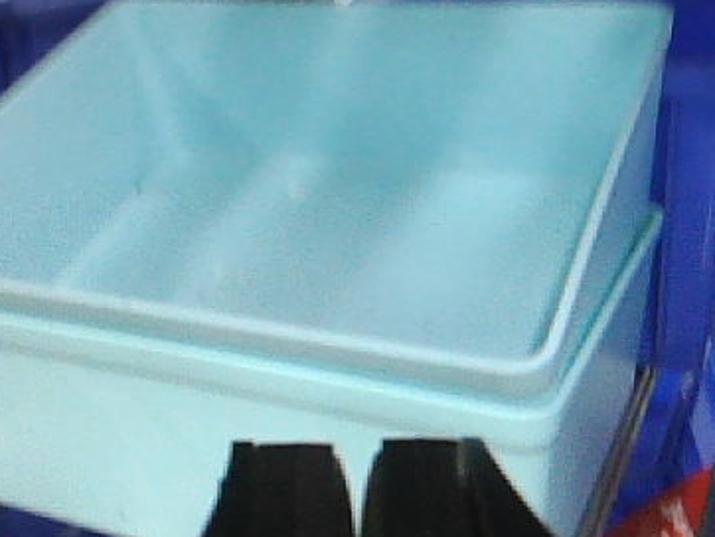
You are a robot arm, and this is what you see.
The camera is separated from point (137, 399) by 37 cm.
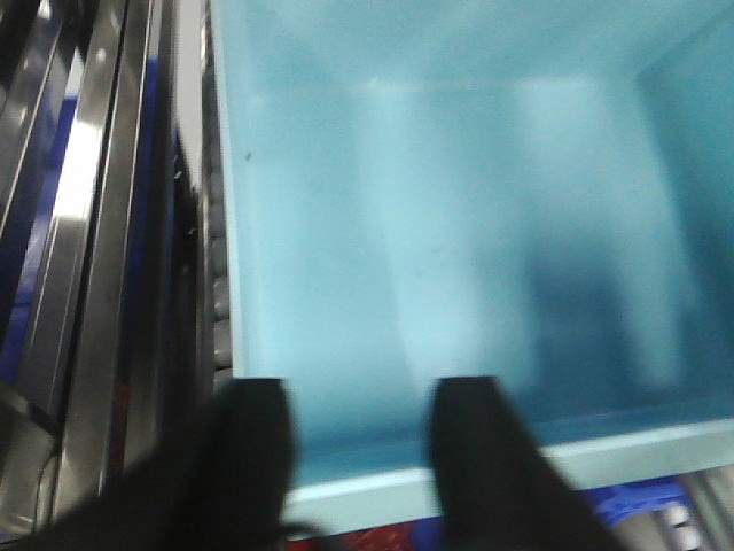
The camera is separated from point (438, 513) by 9 cm.
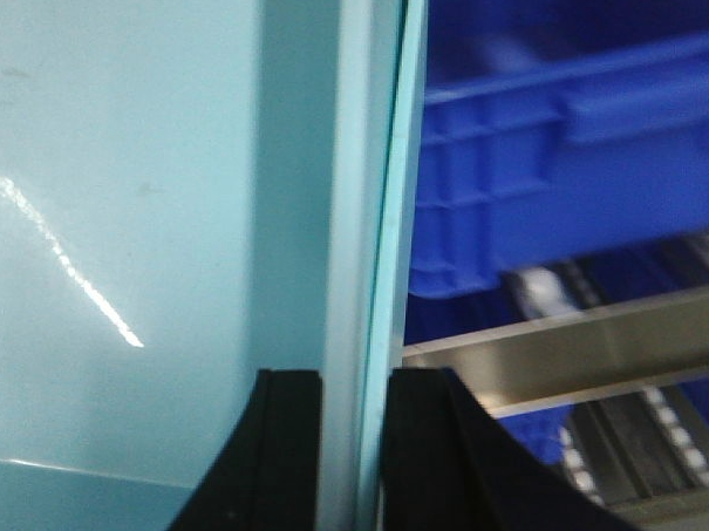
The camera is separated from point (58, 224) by 21 cm.
